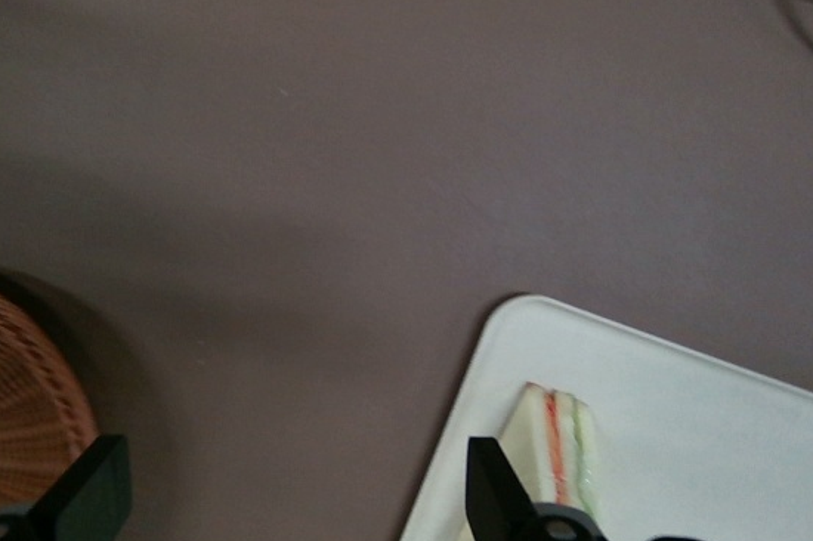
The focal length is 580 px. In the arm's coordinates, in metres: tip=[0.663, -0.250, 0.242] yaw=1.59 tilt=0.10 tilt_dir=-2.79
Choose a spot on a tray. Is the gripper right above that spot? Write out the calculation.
Tray: pixel (696, 458)
Spot straight below the gripper: (338, 310)
Offset right in the picture ≈ 0.252 m
Offset up in the picture ≈ -0.108 m
Picture right, in the arm's axes = (cos(yaw), sin(yaw)) = (cos(1.59), sin(1.59)) = (-0.019, 1.000)
Picture up, in the arm's axes = (-sin(yaw), cos(yaw)) = (-1.000, -0.019)
Move = offset right * picture right + offset up * picture up = 0.252 * (-0.019, 1.000) + (-0.108) * (-1.000, -0.019) = (0.103, 0.254) m
New position = tip + move = (0.663, -0.250) + (0.103, 0.254) = (0.766, 0.004) m
Distance to move = sqrt(0.103^2 + 0.254^2) = 0.274 m
Lined up (within 0.02 m)? 0.274 >= 0.02, so no
